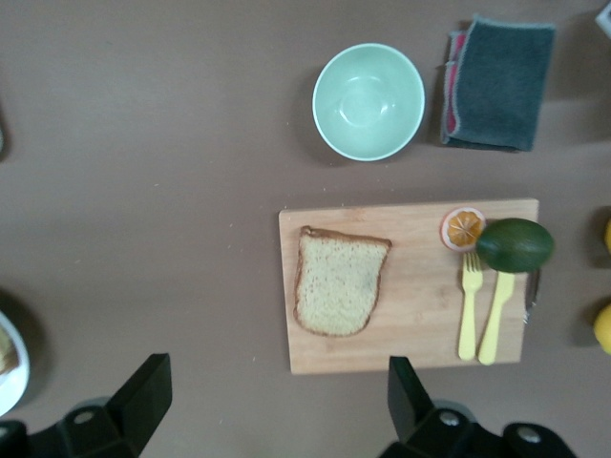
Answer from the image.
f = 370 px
Find the depth of the point at column 342, row 253. Use a full sentence.
The distance between the lens and the point at column 342, row 253 is 464mm.
Does the point at column 314, row 190 sit beyond the 200mm mark from the camera? Reply YES or NO.
YES
What is the distance between the camera and the point at column 94, row 142? Use a full sentence.
In this image, the depth of the point at column 94, row 142 is roughly 454mm.
Find the distance between the point at column 136, row 78 and the camera. Use a full sentence.
Relative to the camera, the point at column 136, row 78 sits at a depth of 434mm.
distance camera the point at column 440, row 392
Use a full sentence.
The point at column 440, row 392 has a depth from the camera of 552mm.
For this image, determine the depth of the point at column 50, row 75. Use a full sentence.
The range from the camera to the point at column 50, row 75 is 433mm.
